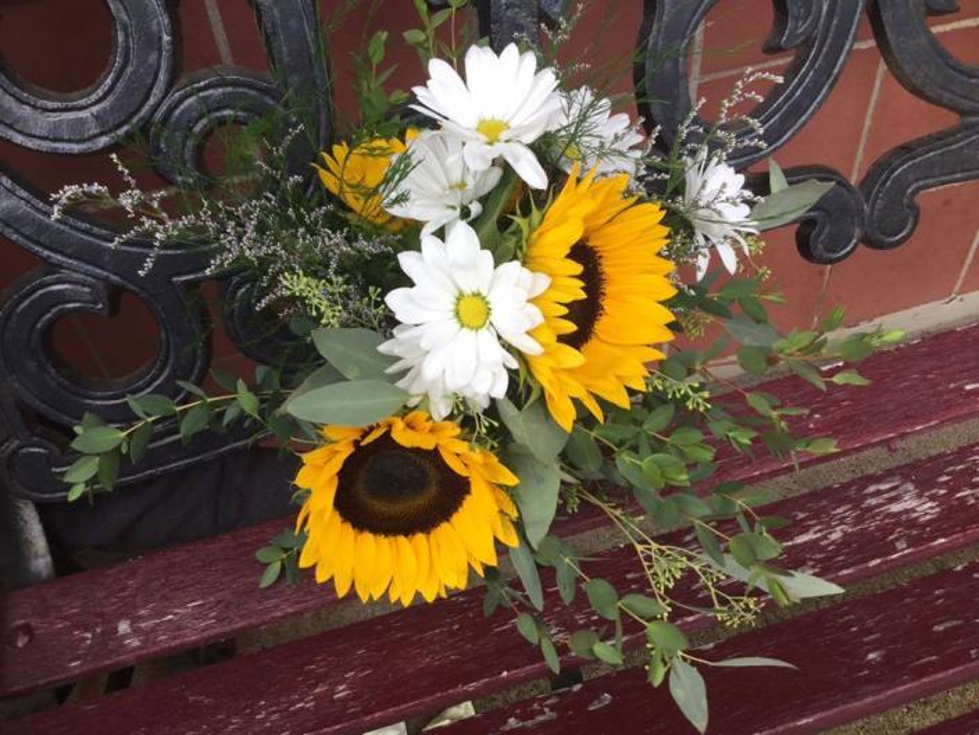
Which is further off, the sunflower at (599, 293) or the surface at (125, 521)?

the surface at (125, 521)

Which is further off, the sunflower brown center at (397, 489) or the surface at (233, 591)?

the surface at (233, 591)

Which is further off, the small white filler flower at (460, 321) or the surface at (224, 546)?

the surface at (224, 546)

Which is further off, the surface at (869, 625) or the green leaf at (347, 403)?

the surface at (869, 625)

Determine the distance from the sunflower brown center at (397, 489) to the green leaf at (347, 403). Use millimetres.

~75 mm

